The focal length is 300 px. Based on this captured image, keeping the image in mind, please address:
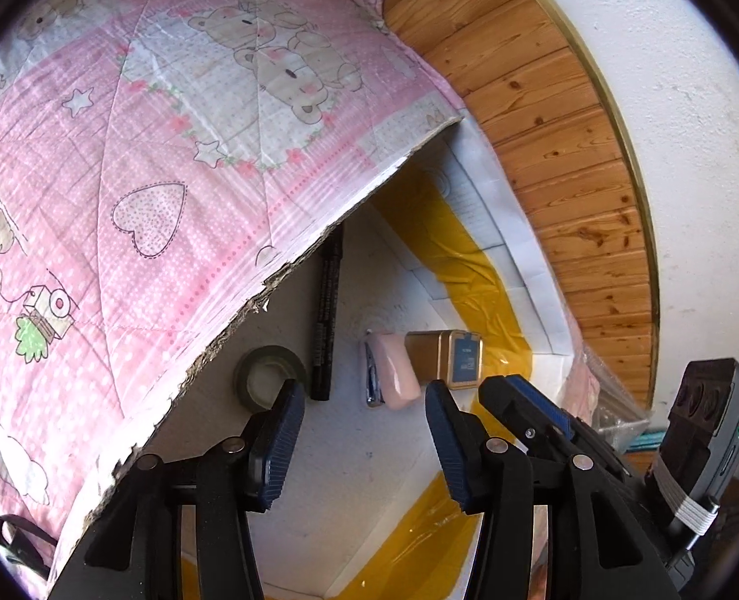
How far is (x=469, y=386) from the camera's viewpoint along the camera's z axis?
0.778ft

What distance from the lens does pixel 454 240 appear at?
0.22m

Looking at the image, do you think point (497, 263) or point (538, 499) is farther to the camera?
point (497, 263)

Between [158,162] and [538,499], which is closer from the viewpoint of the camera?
[538,499]

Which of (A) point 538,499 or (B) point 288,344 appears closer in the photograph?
(A) point 538,499

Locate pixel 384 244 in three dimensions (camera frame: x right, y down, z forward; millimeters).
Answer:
(13, -47, 253)

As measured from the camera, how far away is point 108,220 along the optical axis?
0.424 feet

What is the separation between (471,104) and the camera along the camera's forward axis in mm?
380

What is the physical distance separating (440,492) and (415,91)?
0.45m

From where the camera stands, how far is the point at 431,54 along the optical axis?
0.34 m

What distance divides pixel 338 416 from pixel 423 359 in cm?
8.0

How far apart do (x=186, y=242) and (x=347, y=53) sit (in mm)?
284

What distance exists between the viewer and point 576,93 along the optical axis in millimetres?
274

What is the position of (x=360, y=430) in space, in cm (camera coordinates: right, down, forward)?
(-0.7, 10.3, 22.4)

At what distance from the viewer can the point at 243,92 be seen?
0.19m

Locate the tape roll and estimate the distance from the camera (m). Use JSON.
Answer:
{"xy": [268, 376], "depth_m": 0.181}

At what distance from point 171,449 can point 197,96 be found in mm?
249

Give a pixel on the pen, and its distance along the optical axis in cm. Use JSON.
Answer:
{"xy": [328, 316], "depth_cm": 20.4}

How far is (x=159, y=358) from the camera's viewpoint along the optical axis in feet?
0.47
